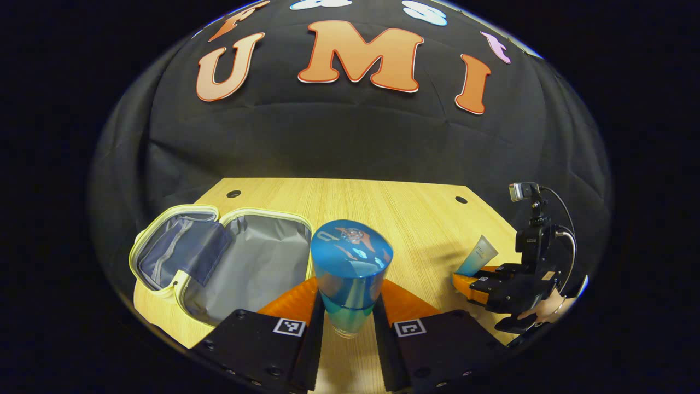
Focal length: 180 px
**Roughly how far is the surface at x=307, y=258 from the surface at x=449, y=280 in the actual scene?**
318 mm

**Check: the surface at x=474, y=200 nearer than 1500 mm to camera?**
Yes

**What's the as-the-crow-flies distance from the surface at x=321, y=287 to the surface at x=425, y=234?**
422 mm

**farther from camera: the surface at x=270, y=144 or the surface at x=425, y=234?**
The surface at x=270, y=144

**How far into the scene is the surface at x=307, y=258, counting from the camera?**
340 mm

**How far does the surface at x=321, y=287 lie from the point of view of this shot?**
88 mm

